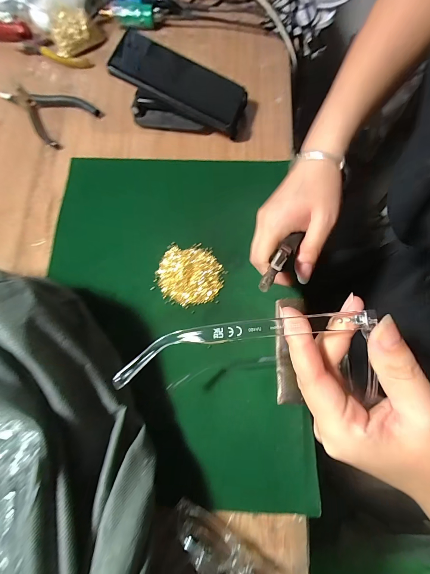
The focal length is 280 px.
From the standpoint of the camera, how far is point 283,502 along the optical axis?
251mm

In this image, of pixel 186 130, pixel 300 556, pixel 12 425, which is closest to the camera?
pixel 12 425

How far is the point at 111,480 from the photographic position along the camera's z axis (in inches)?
8.42

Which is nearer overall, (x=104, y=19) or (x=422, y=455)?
(x=422, y=455)

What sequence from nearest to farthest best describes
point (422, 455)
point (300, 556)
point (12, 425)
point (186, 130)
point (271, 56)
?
1. point (422, 455)
2. point (12, 425)
3. point (300, 556)
4. point (186, 130)
5. point (271, 56)

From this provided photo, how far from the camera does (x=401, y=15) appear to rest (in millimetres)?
241

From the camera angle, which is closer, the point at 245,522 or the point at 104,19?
the point at 245,522

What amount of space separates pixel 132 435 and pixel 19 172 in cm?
39.2

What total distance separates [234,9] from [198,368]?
548 mm

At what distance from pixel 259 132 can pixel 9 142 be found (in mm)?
355

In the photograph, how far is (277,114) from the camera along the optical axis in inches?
16.39

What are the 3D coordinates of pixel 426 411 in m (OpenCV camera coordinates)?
(0.100, 0.059, 0.118)

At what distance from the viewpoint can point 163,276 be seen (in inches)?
13.54

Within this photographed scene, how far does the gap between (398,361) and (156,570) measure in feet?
0.945

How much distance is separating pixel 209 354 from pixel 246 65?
0.447 meters

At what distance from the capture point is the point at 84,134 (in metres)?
0.433

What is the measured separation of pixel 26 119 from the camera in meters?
0.446

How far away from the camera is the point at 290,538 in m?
0.238

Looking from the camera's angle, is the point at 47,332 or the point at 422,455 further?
the point at 47,332

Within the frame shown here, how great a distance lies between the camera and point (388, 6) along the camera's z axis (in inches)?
9.86

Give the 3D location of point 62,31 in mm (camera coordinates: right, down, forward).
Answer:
(-217, -362, 462)

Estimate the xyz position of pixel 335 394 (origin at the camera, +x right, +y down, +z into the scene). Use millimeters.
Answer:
(62, 57, 134)

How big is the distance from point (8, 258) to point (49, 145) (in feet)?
0.551
